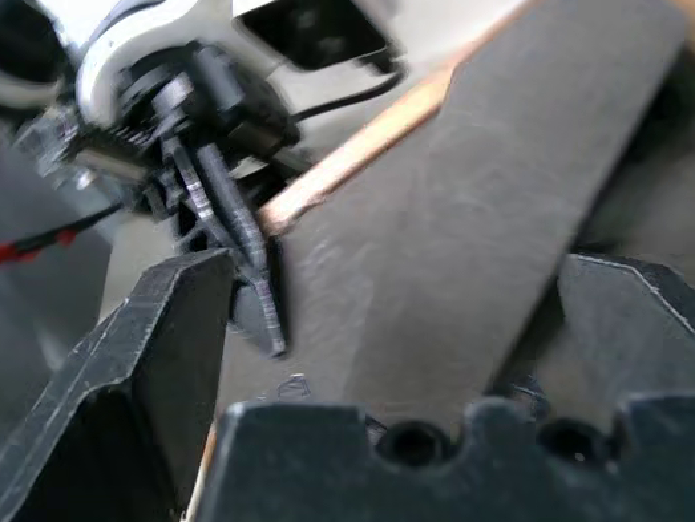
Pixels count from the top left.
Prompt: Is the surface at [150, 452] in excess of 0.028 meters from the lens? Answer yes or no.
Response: yes

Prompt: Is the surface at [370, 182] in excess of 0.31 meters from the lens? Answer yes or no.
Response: no

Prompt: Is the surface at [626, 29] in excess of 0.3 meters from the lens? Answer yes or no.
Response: no

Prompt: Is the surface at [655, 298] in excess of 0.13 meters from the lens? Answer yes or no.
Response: no

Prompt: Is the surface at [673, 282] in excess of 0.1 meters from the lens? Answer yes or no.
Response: no

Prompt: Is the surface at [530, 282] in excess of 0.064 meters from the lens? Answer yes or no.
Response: yes

